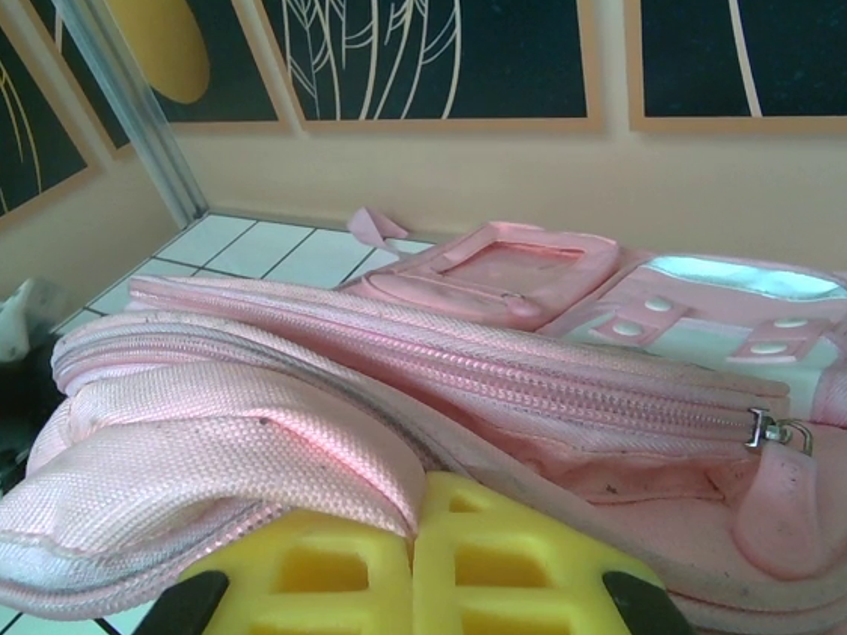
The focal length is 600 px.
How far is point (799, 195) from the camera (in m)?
0.407
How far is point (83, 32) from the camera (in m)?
0.708
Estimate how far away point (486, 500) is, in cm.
8.0
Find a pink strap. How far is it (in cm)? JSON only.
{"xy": [373, 227], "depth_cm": 60.6}
